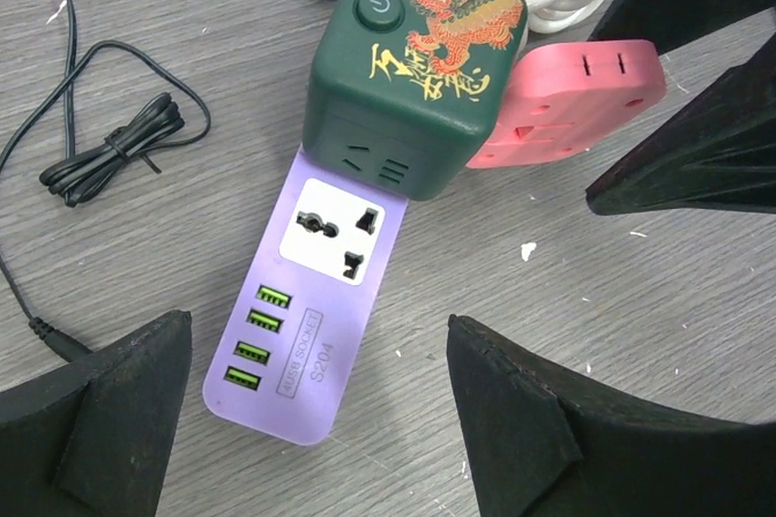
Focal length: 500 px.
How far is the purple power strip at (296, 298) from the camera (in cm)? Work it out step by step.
Actual size: about 4.8 cm
Edges: (245, 278), (366, 325)
Size in pixels = sqrt((366 - 245)^2 + (325 - 278)^2) = 130 px
Distance = focal length * actual size / size in pixels = 500 * 4.8 / 130 = 18.5 cm
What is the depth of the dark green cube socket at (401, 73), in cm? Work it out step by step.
Actual size: about 5.5 cm
Edges: (318, 46), (498, 105)
Size in pixels = sqrt((498 - 318)^2 + (105 - 46)^2) = 189 px
Distance = focal length * actual size / size in pixels = 500 * 5.5 / 189 = 14.6 cm
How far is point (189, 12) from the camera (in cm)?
23.0
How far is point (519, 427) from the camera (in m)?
0.10
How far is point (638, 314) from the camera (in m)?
0.25
